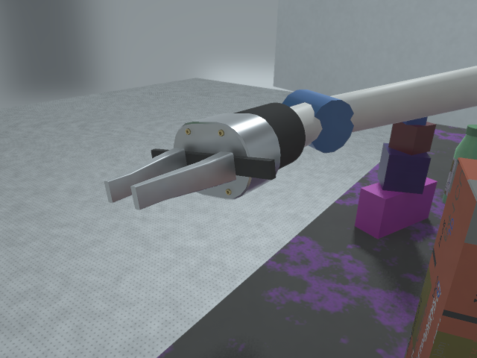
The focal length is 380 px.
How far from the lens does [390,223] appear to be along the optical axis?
0.554 m

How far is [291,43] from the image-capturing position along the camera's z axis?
17.412ft

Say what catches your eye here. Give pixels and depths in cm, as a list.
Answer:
- cube (402, 171): 53.5 cm

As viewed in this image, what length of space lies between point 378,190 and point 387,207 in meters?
0.030

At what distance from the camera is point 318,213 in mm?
2075

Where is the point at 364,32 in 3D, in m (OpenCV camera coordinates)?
(1.424, -1.661, 4.318)

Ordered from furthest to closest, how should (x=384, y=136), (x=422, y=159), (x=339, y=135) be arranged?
(x=384, y=136)
(x=422, y=159)
(x=339, y=135)

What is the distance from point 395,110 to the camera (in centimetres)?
39.2

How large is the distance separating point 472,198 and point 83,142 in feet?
10.521

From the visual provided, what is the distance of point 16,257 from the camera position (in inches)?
64.44

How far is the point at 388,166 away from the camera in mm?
536

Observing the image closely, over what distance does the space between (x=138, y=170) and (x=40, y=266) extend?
1.573 meters

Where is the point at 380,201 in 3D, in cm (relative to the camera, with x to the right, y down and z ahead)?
(19.8, 3.1, 53.2)

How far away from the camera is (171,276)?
1.548 metres

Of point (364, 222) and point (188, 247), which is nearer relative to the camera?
point (364, 222)

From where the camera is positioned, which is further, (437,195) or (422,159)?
(437,195)

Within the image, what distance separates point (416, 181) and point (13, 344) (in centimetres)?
129.3

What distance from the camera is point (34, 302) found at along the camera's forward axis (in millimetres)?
1389
